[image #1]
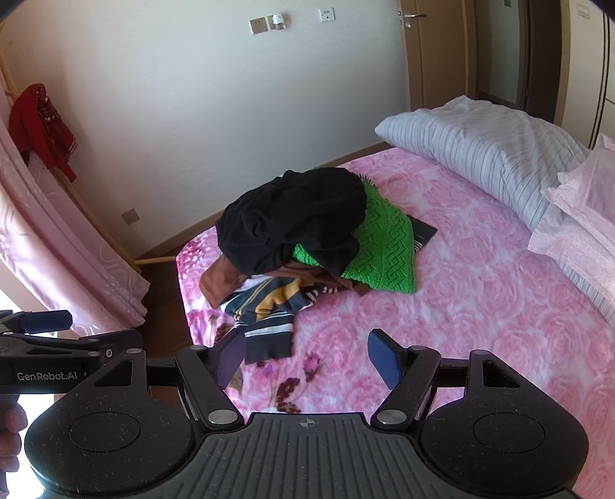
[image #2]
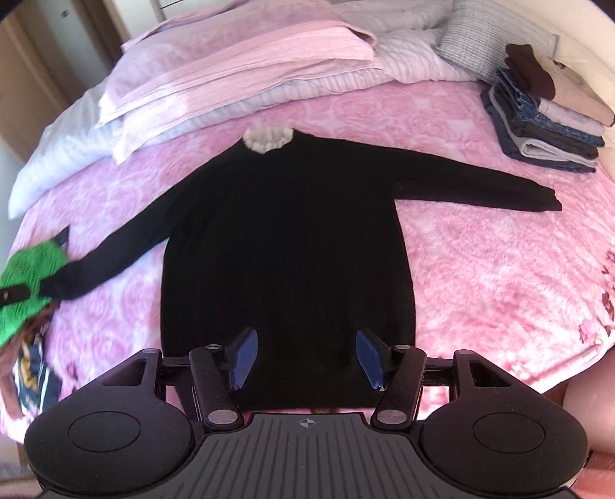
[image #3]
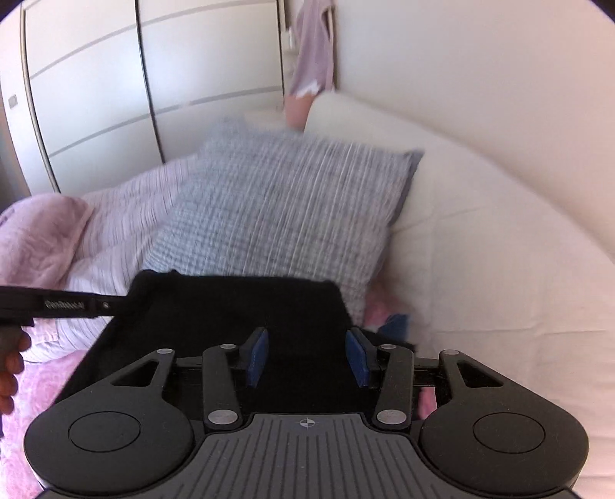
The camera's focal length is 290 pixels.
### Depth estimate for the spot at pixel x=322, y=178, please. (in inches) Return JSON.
{"result_in": 16.9}

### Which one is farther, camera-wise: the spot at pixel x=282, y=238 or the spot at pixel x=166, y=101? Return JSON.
{"result": "spot at pixel x=166, y=101"}

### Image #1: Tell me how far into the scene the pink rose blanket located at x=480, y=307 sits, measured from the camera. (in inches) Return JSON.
{"result_in": 18.8}

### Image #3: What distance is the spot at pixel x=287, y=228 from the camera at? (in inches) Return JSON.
{"result_in": 16.2}

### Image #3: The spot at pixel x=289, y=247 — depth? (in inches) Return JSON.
{"result_in": 16.0}

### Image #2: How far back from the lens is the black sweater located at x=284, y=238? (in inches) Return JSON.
{"result_in": 18.7}

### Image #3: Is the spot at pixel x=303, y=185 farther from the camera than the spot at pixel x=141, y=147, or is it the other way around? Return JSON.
{"result": "spot at pixel x=141, y=147"}

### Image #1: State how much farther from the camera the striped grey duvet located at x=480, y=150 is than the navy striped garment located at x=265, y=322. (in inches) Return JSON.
{"result_in": 4.3}

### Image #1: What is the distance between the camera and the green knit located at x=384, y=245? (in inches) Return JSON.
{"result_in": 21.8}

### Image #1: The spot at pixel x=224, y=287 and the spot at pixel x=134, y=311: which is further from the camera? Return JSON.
{"result": "spot at pixel x=134, y=311"}

